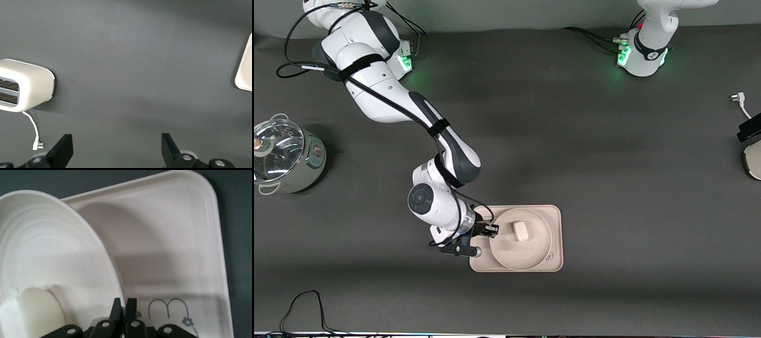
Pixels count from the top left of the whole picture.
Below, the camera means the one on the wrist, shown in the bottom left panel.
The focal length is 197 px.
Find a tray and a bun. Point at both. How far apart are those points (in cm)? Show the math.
Tray: at (173, 248), depth ≈ 19.6 cm
Bun: at (29, 315), depth ≈ 17.5 cm
Difference across the image ≈ 14.7 cm
Depth difference = 19.6 − 17.5 = 2.1 cm
Straight-line distance = √(difference across the image² + depth difference²) = √(14.7² + 2.1²) = 14.8 cm
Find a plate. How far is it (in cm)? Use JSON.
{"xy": [37, 248], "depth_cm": 18.6}
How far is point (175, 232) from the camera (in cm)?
19.3
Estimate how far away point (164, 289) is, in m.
0.203
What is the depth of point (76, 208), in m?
0.234
